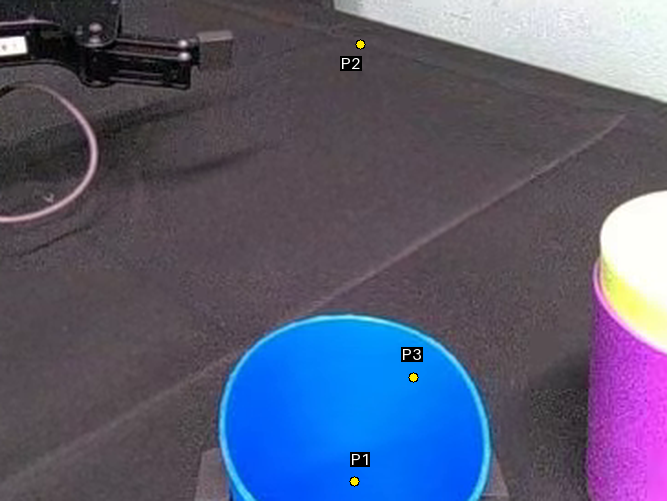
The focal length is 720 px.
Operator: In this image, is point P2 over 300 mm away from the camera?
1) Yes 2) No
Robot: 1
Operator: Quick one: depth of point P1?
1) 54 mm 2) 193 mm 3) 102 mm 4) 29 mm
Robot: 2
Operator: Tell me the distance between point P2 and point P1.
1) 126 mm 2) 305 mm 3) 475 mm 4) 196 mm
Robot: 3
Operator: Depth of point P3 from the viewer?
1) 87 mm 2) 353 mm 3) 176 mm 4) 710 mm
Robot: 3
